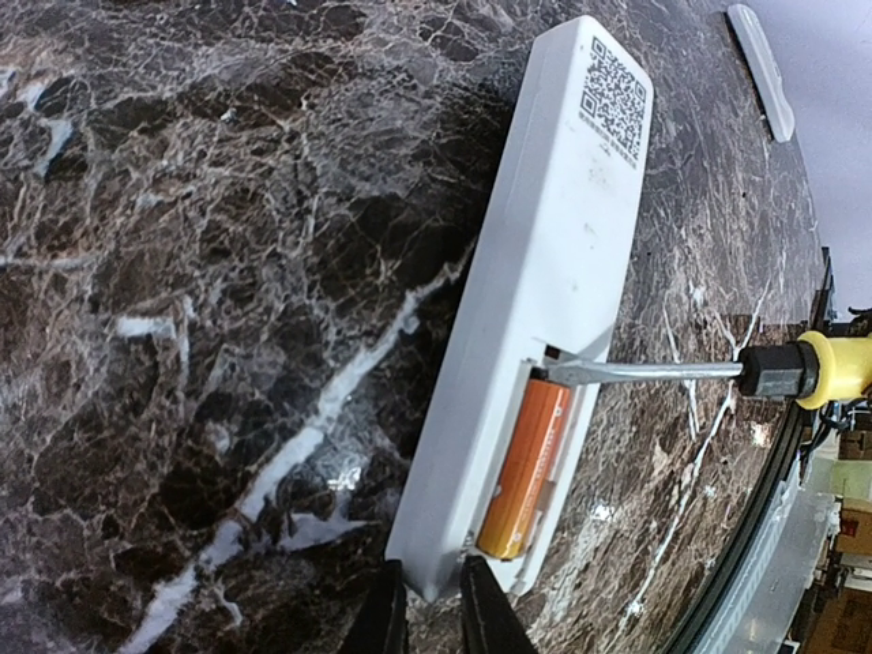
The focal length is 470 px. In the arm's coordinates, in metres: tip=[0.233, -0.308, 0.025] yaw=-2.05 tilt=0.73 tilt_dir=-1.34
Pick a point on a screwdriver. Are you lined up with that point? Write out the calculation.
Screwdriver: at (815, 371)
Where the gripper would land if lowered vertically: (402, 554)
Gap right in the image ≈ 0.068 m
Gap up in the image ≈ 0.042 m
Image right, in the arm's axes = (cos(yaw), sin(yaw)) = (cos(-2.05), sin(-2.05)) = (-0.461, -0.887)
Image up, in the arm's axes = (-sin(yaw), cos(yaw)) = (0.887, -0.461)
Move = gap right * image right + gap up * image up = 0.068 * (-0.461, -0.887) + 0.042 * (0.887, -0.461) = (0.006, -0.080) m
Goal = tip + move = (0.233, -0.308) + (0.006, -0.080) = (0.239, -0.388) m
Distance to move = sqrt(0.006^2 + (-0.080)^2) = 0.080 m
Lined up (within 0.02 m)? 0.080 >= 0.02, so no
